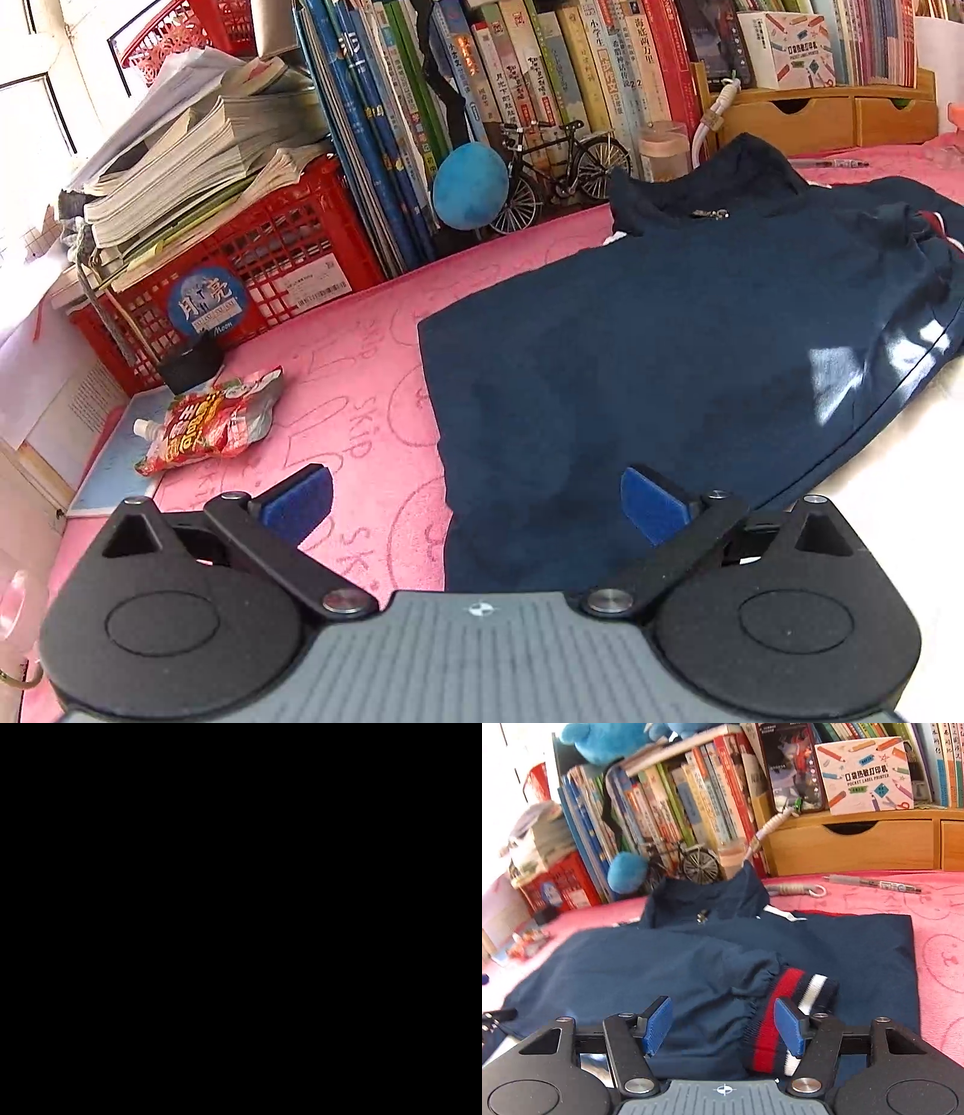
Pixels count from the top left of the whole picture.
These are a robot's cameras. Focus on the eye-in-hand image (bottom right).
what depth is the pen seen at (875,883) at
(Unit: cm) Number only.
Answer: 31.8
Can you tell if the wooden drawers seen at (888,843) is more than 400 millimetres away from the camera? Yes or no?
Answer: no
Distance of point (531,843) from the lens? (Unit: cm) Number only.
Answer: 47.1
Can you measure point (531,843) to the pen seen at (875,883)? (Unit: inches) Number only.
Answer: 24.0
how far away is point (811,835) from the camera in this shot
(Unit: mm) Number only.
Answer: 352
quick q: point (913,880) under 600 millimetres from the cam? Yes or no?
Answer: yes
